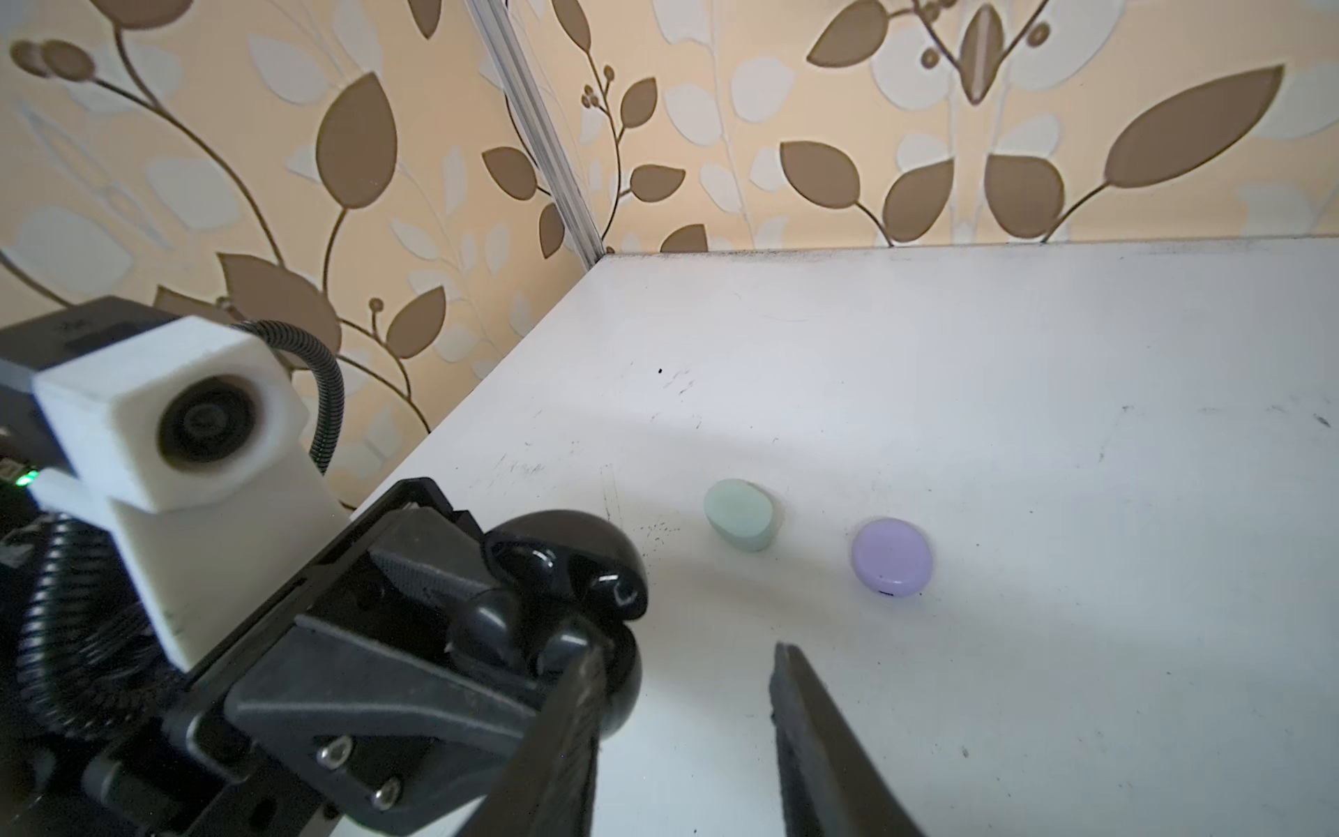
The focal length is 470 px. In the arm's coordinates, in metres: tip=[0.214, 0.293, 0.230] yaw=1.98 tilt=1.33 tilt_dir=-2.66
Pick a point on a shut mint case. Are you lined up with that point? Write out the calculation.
Shut mint case: at (740, 515)
Where the gripper would land if lowered straight down: below the picture
Error right in the picture ≈ -0.012 m
Error up in the picture ≈ 0.178 m
Picture right, in the arm's axes = (cos(yaw), sin(yaw)) = (cos(1.98), sin(1.98)) = (-0.398, 0.917)
Picture up, in the arm's axes = (-sin(yaw), cos(yaw)) = (-0.917, -0.398)
Move = error right * picture right + error up * picture up = -0.012 * (-0.398, 0.917) + 0.178 * (-0.917, -0.398) = (-0.158, -0.082) m
New position = tip + move = (0.214, 0.293) + (-0.158, -0.082) = (0.056, 0.211) m
Length of the move = sqrt((-0.158)^2 + (-0.082)^2) = 0.178 m
Lined up (within 0.02 m)? 0.178 >= 0.02, so no
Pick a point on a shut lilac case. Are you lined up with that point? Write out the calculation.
Shut lilac case: at (891, 559)
Where the gripper would land if lowered straight down: below the picture
Error right in the picture ≈ 0.082 m
Error up in the picture ≈ 0.130 m
Picture right, in the arm's axes = (cos(yaw), sin(yaw)) = (cos(1.98), sin(1.98)) = (-0.398, 0.917)
Picture up, in the arm's axes = (-sin(yaw), cos(yaw)) = (-0.917, -0.398)
Move = error right * picture right + error up * picture up = 0.082 * (-0.398, 0.917) + 0.130 * (-0.917, -0.398) = (-0.152, 0.023) m
New position = tip + move = (0.214, 0.293) + (-0.152, 0.023) = (0.062, 0.316) m
Length of the move = sqrt((-0.152)^2 + 0.023^2) = 0.154 m
Lined up (within 0.02 m)? 0.154 >= 0.02, so no
